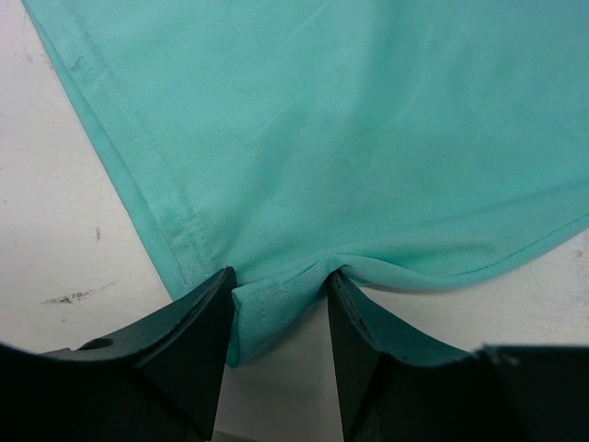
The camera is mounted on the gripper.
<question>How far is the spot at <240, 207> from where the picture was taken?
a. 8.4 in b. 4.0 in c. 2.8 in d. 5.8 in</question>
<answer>d. 5.8 in</answer>
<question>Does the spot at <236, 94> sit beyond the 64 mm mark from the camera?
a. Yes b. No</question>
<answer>a. Yes</answer>
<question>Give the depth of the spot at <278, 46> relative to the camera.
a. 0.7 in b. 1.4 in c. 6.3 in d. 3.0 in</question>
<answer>c. 6.3 in</answer>
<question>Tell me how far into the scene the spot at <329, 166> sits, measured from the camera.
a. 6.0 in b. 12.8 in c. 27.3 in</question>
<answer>a. 6.0 in</answer>
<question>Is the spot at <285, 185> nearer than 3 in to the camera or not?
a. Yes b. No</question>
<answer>b. No</answer>
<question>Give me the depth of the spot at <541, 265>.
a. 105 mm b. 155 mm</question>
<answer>b. 155 mm</answer>
